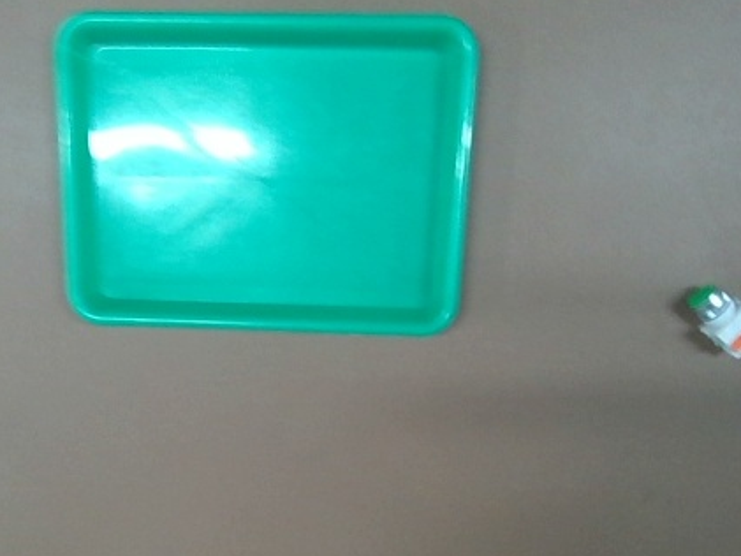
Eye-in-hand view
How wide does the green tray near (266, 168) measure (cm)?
34.2

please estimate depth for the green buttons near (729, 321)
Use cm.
56.9

